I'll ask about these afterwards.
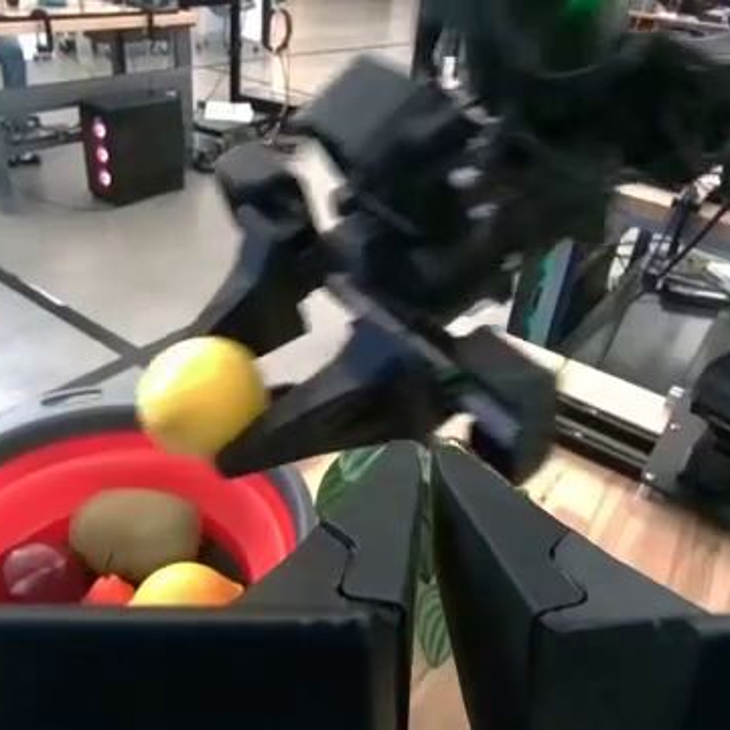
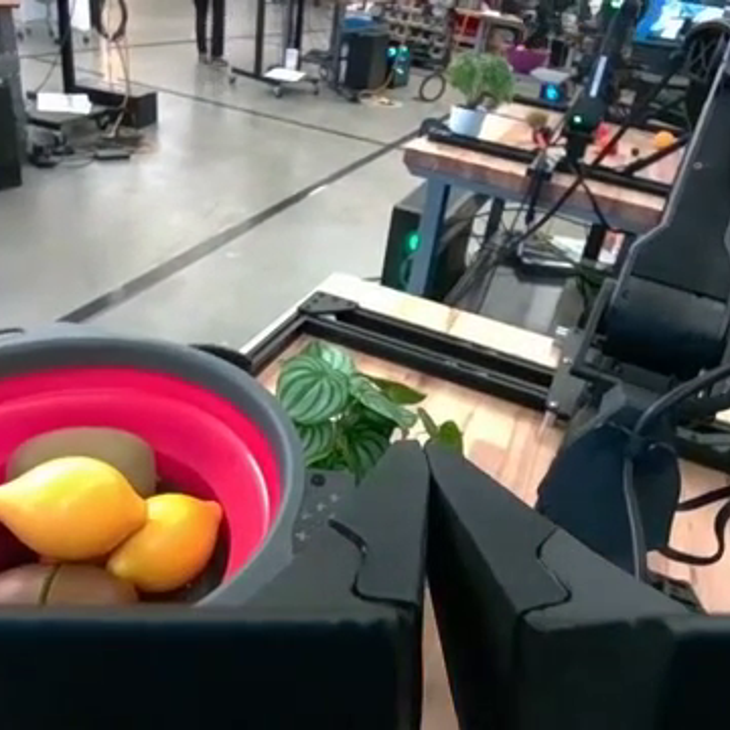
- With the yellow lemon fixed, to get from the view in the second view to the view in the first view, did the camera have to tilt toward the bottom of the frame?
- Yes.
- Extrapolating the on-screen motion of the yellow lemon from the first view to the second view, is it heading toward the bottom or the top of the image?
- The bottom.
